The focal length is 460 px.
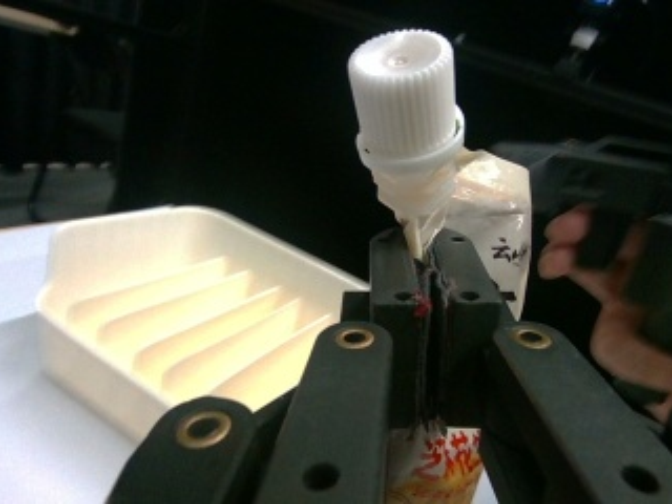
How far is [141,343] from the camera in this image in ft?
0.909

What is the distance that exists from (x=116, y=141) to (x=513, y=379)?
1.623 m

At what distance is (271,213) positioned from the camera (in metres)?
1.290

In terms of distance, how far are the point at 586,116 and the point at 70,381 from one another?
1004 mm

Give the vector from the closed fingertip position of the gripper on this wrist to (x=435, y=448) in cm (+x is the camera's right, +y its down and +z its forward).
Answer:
(0.0, 3.0, -2.6)

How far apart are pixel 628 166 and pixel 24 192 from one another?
2.227 meters

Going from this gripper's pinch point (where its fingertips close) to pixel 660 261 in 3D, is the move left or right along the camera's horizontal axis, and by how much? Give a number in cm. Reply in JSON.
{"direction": "right", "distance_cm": 5.9}

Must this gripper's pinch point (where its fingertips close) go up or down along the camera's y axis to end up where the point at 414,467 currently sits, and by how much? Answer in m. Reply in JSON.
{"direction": "down", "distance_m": 0.034}

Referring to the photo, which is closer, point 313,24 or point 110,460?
point 110,460

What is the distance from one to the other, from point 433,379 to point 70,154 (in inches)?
98.33

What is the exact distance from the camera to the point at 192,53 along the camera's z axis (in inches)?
49.84

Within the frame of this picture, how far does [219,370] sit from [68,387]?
0.099 m

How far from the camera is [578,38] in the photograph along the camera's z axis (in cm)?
90.1

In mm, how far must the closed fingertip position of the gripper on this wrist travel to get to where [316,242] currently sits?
1126

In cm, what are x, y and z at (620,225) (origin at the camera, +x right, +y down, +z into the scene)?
(11.9, -1.1, 18.1)

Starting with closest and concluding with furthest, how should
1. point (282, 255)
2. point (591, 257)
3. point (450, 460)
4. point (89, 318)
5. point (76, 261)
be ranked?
point (450, 460) → point (591, 257) → point (89, 318) → point (76, 261) → point (282, 255)

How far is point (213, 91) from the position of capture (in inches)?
51.06

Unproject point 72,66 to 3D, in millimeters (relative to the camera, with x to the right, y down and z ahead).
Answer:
(-1114, -791, 2026)

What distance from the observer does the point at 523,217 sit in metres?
0.102

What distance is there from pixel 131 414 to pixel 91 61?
1.507 metres

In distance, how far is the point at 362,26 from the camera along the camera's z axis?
1056 mm

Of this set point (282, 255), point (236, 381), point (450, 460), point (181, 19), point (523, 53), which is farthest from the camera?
point (181, 19)

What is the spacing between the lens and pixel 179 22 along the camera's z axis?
1261 millimetres

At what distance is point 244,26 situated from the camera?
1221 mm

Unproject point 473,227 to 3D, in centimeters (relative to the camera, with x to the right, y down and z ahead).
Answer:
(3.2, -0.6, 10.3)

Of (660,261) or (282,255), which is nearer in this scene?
(660,261)

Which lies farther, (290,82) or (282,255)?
(290,82)
